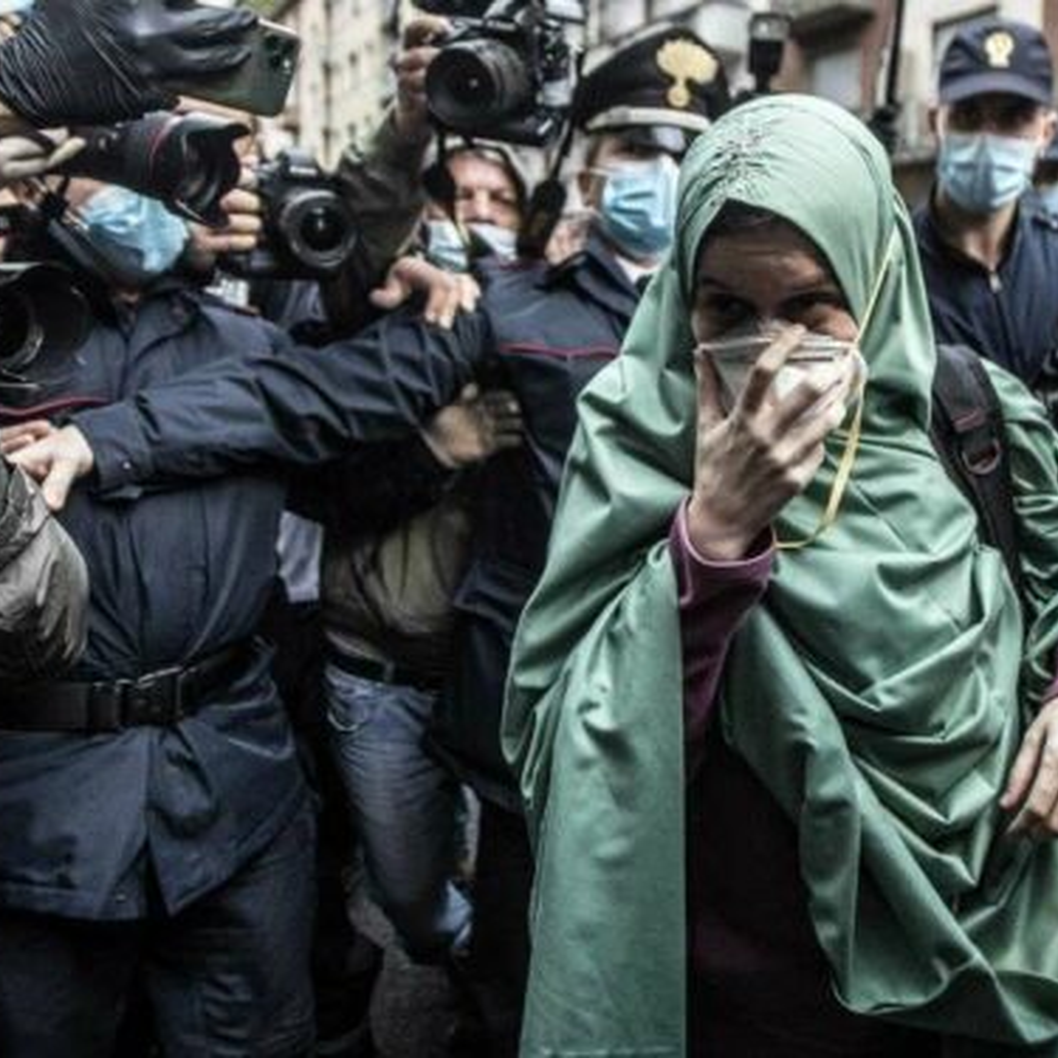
Query: As seen in the photo, which lies farther from the camera: the white face mask at column 797, row 365 or the camera at column 167, row 162?
Result: camera
Query: Work out how far the white face mask at column 797, row 365 is from the spot at pixel column 466, row 413. Measure in cm. Digits only.
Result: 83
Query: i need the depth for the spot at pixel column 111, row 94
Measure in cm. Digits only.
Result: 120
Query: From the camera, how far is the spot at pixel column 43, row 740 (cm)? Digits only.
Result: 156
Query: Under 200 centimetres from the camera, the spot at pixel column 921, row 684? Reply YES or NO.
Result: YES
Query: depth from camera for the spot at pixel column 466, row 413
Measure in cm. Digits only.
Result: 192
